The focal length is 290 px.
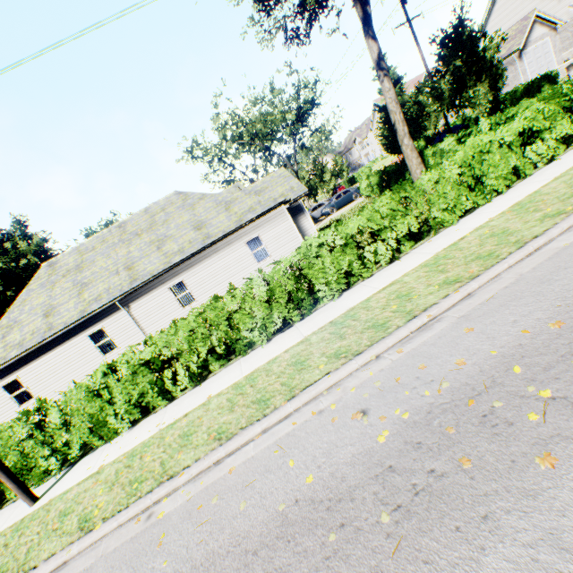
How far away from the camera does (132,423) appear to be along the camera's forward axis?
7.76m

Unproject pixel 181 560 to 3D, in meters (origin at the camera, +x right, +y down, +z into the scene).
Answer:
(-1.28, 3.33, 3.48)

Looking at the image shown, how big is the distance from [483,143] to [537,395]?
8330 mm

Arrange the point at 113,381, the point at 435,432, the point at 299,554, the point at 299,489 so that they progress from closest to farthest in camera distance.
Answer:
the point at 299,554, the point at 435,432, the point at 299,489, the point at 113,381

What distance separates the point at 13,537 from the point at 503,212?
13.2m

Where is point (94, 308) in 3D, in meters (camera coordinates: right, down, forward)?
(-10.31, 1.18, 15.38)

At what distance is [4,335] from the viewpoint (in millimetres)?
16062

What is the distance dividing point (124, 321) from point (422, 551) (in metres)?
16.9

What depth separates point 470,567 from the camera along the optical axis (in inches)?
84.7

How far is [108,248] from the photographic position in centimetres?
1825

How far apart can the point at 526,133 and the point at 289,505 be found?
41.2 ft

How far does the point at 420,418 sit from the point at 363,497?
1.13 metres

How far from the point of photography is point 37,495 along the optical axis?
666cm

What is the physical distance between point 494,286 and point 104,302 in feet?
56.0

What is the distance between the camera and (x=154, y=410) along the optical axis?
25.6ft

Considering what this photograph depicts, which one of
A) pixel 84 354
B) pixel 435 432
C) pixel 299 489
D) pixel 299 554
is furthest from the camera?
pixel 84 354

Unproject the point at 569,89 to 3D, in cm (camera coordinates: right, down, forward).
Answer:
(957, -666, 967)

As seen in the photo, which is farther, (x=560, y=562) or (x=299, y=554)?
(x=299, y=554)

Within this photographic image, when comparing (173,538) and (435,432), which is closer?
(435,432)

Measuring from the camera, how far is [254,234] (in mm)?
16625

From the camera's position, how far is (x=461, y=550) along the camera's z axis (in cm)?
226

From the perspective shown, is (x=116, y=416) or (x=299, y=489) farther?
(x=116, y=416)

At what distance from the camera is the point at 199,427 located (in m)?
5.80
